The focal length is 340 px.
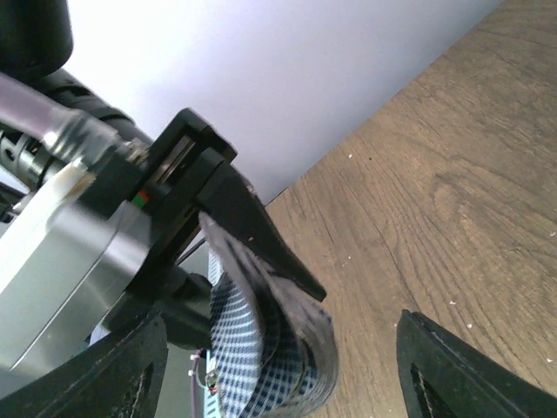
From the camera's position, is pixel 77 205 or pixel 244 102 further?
pixel 244 102

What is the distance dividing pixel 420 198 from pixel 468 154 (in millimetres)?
75

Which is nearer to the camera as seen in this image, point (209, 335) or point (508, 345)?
point (209, 335)

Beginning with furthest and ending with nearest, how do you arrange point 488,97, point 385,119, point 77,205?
1. point 385,119
2. point 488,97
3. point 77,205

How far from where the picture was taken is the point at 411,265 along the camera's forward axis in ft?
1.243

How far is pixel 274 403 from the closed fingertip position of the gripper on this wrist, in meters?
0.027

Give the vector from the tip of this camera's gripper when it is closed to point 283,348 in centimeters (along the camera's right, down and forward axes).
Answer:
(0.1, 1.1, 1.5)

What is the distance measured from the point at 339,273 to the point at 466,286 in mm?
158

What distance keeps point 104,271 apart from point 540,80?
1.583 feet

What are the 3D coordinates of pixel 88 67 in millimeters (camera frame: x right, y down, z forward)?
(-303, -227, 541)

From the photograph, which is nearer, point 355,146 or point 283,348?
point 283,348

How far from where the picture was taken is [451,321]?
317 millimetres

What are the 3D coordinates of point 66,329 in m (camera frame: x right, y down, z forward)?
(-0.052, 0.030, 0.083)

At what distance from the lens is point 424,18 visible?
559mm

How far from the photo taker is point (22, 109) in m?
0.078

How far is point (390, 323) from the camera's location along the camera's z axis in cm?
36.1

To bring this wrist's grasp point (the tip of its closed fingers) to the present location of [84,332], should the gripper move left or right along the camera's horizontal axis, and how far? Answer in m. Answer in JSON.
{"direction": "left", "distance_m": 0.050}

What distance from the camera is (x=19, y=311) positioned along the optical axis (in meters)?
0.077

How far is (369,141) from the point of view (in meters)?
0.547

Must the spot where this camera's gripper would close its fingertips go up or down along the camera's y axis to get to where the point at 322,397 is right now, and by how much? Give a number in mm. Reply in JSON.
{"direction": "down", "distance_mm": 32}

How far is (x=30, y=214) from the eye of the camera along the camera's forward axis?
7.8 cm

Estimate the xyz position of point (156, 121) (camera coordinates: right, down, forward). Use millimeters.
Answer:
(-219, -159, 614)

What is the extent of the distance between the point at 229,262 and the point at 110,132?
0.069 meters

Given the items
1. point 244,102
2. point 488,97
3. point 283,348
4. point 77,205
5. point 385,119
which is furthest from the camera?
point 244,102

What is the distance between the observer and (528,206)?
32.1cm

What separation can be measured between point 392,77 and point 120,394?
0.661m

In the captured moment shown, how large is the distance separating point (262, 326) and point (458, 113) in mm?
440
